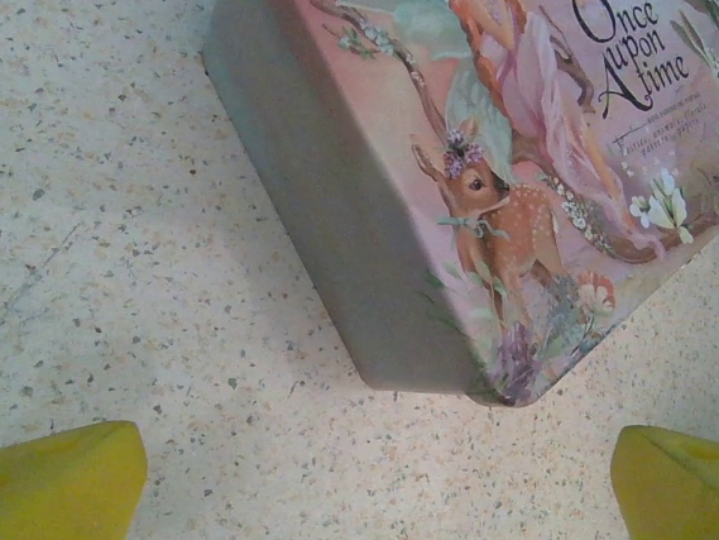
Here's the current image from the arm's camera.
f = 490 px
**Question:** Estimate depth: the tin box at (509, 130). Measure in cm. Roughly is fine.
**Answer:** 16 centimetres

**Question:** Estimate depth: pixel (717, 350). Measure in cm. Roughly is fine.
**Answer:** 34 centimetres

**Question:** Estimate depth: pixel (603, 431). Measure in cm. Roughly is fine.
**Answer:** 28 centimetres

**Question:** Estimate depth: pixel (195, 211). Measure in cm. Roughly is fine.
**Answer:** 20 centimetres

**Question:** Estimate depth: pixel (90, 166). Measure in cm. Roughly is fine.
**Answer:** 18 centimetres

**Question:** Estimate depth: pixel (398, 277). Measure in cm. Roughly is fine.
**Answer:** 16 centimetres

